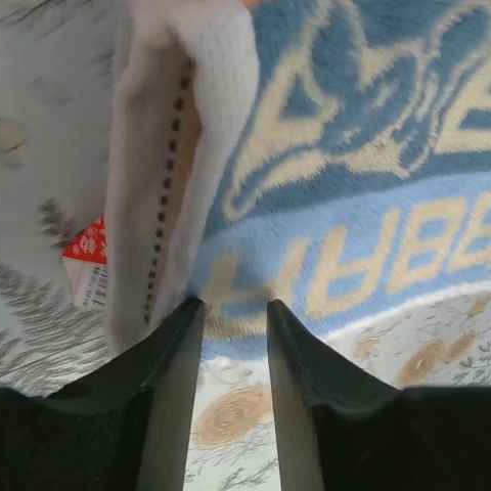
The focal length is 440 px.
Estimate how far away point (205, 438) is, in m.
0.207
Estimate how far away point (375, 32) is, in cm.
11.8
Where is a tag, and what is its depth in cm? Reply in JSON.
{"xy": [86, 251], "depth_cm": 12.4}
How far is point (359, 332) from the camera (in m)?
0.230
